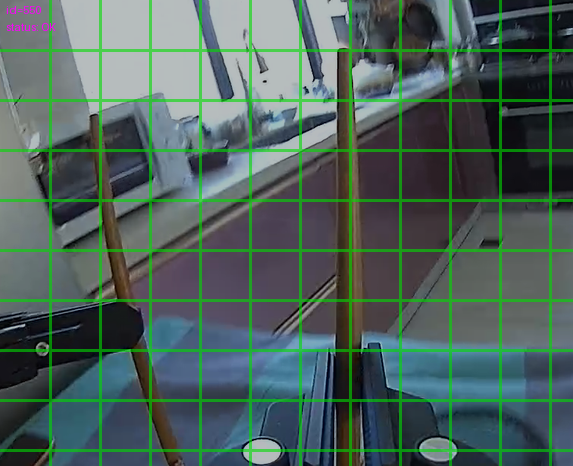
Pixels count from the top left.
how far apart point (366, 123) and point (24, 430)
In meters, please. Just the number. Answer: 1.24
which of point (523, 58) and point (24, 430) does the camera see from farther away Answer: point (523, 58)
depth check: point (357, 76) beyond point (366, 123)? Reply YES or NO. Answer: YES
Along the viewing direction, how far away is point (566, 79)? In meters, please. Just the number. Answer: 1.80
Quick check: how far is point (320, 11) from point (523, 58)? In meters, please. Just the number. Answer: 1.05
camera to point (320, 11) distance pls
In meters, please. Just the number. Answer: 2.19
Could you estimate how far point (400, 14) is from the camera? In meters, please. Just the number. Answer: 2.46
